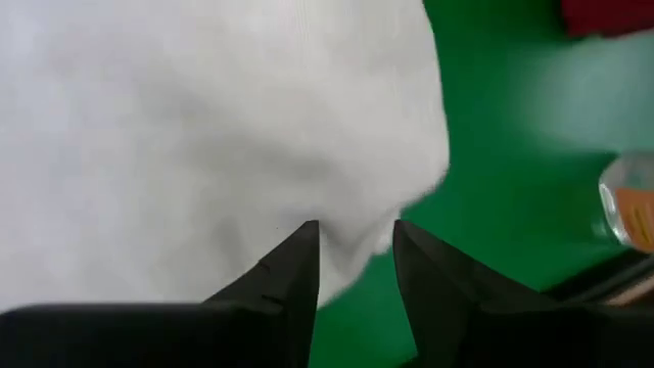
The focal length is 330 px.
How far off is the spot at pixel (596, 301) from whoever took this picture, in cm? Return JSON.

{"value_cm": 25.9}

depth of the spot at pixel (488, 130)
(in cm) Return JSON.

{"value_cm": 21.9}

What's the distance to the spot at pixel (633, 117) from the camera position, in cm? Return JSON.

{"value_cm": 26.7}

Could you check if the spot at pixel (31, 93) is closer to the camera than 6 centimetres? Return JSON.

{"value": false}

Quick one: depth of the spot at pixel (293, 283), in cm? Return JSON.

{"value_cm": 6.5}

